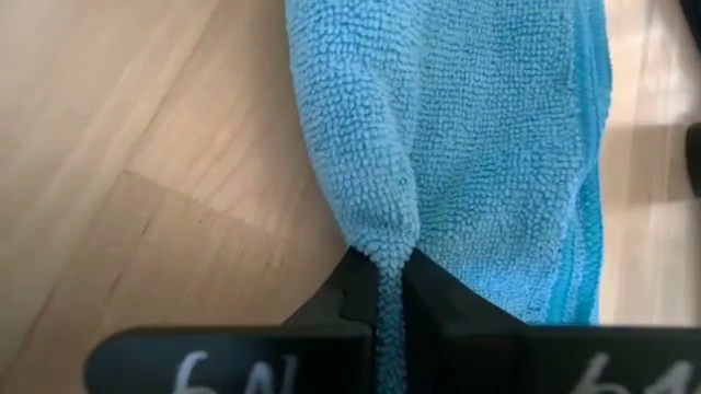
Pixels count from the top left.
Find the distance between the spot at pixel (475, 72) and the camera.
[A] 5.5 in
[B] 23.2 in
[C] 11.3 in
A
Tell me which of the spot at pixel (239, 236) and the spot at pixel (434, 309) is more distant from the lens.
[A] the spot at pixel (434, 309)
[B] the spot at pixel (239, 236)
B
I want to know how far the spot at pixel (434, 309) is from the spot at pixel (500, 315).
0.4 in
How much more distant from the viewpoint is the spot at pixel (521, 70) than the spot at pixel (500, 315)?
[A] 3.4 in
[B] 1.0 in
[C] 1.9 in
A
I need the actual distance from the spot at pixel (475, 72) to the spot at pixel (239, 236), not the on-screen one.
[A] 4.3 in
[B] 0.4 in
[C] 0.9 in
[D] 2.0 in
A
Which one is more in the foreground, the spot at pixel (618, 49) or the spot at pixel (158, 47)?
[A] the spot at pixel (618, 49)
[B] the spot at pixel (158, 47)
B
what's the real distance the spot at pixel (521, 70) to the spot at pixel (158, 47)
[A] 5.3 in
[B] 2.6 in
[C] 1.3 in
A
